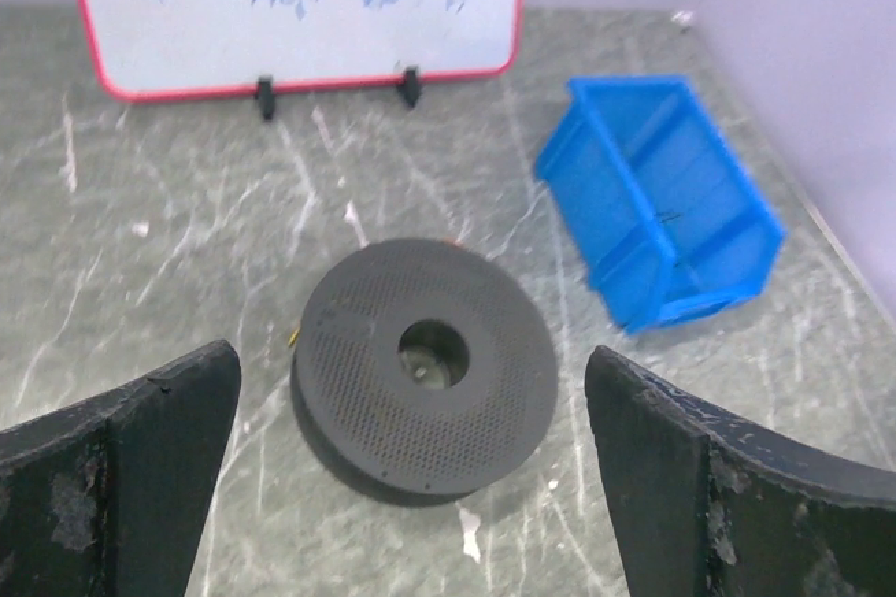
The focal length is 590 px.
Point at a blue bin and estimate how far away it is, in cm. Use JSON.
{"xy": [669, 199], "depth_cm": 64.1}
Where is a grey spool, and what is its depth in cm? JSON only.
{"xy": [422, 360], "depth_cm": 50.4}
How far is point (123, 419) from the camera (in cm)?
9.4
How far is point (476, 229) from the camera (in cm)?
58.9
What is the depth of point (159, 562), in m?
0.105
